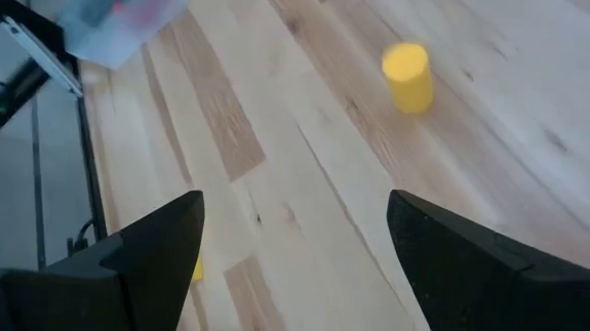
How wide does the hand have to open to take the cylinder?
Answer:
1.2 inches
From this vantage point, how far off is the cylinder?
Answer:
8.8 inches
